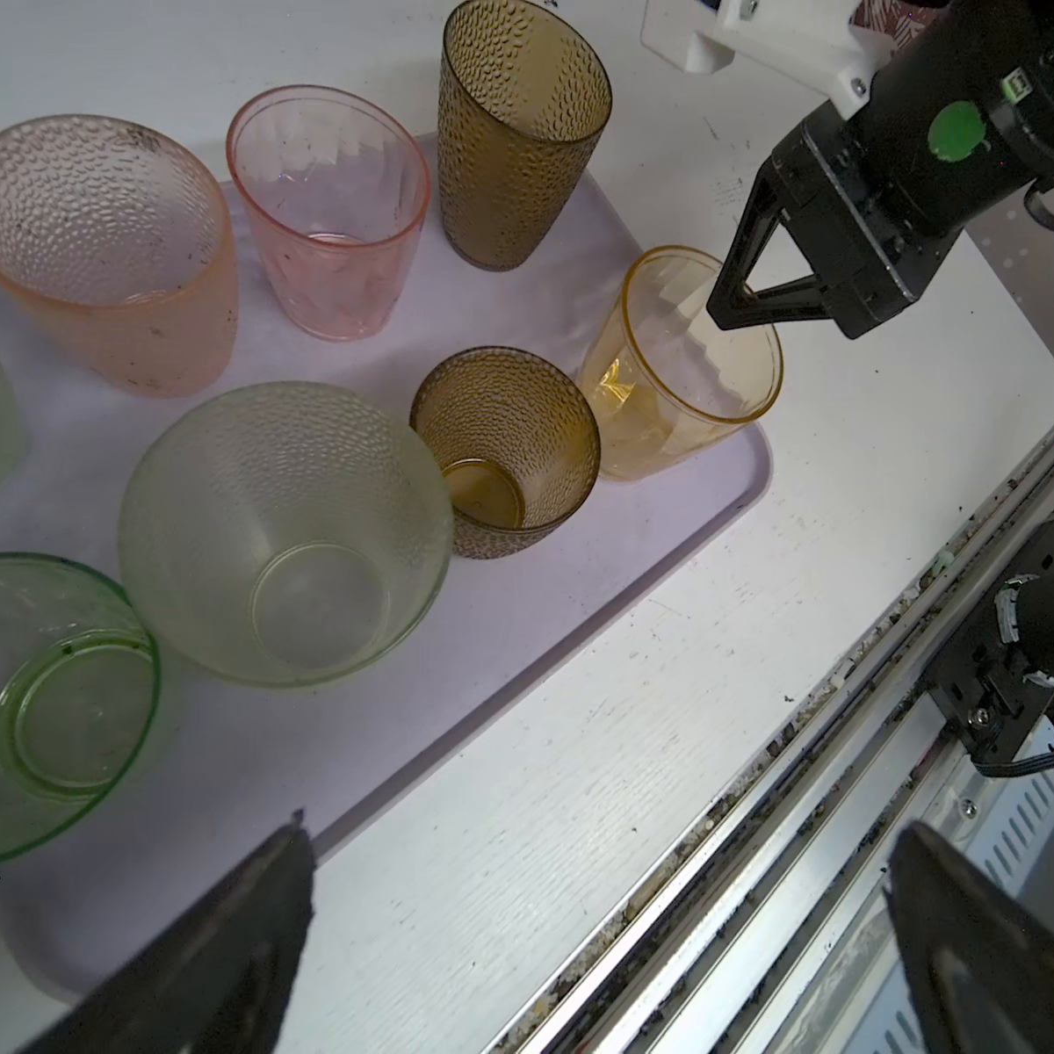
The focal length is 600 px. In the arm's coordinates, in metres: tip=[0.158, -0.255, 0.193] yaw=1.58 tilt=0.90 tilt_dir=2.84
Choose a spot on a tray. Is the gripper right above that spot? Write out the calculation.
Tray: at (534, 594)
Spot straight below the gripper: (435, 798)
Error right in the image ≈ 0.039 m
Error up in the image ≈ 0.086 m
Image right, in the arm's axes = (cos(yaw), sin(yaw)) = (cos(1.58), sin(1.58)) = (-0.009, 1.000)
Image up, in the arm's axes = (-sin(yaw), cos(yaw)) = (-1.000, -0.009)
Move = error right × image right + error up × image up = 0.039 × (-0.009, 1.000) + 0.086 × (-1.000, -0.009) = (-0.086, 0.038) m
Target = tip + move = (0.158, -0.255) + (-0.086, 0.038) = (0.072, -0.217) m
Length of the move = √((-0.086)² + 0.038²) = 0.094 m
Lined up (within 0.02 m)? 0.094 ≥ 0.02, so no
